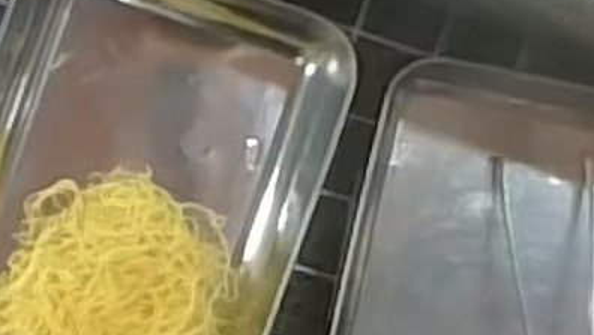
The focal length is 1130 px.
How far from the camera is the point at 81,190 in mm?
659

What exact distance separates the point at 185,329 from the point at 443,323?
0.158 meters

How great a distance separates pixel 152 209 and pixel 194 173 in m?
0.051

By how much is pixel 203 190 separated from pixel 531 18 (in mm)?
225

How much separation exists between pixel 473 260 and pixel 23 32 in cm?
30.2

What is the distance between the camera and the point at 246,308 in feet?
2.178

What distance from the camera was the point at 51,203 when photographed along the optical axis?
2.165ft

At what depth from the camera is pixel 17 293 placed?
637 mm

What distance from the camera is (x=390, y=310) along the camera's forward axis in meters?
0.693

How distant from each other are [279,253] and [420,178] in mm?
101

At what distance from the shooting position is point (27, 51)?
62.9 centimetres

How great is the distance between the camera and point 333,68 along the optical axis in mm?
642

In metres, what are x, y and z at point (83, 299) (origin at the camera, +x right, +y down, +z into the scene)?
(-0.122, 0.075, 0.636)

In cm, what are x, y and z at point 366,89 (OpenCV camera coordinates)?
(4.2, -4.8, 69.2)

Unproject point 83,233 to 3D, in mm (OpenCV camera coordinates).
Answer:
(-124, 38, 647)

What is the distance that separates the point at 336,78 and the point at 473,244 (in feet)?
0.462

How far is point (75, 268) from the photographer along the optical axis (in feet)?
2.080

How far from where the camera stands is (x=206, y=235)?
0.671m
